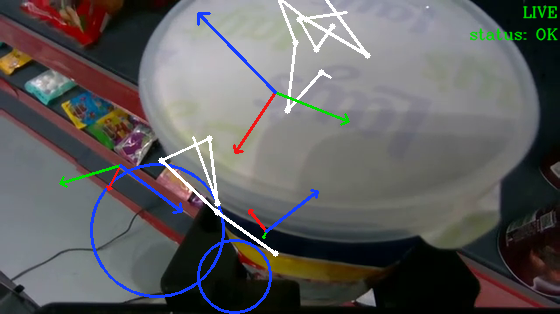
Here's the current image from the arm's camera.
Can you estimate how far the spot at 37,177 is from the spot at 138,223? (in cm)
Approx. 55.5 centimeters
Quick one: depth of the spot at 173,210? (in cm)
Approx. 113.8 centimeters
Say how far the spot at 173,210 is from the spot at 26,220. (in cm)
Approx. 66.3 centimeters
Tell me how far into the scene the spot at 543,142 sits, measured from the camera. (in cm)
Approx. 31.6 centimeters
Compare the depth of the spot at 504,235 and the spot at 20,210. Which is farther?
The spot at 20,210
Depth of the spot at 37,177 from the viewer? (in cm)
Approx. 130.4 centimeters
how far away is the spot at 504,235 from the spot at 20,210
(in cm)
Approx. 165.0 centimeters
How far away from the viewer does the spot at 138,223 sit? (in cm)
Approx. 119.7 centimeters
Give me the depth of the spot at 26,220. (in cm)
Approx. 122.5 centimeters
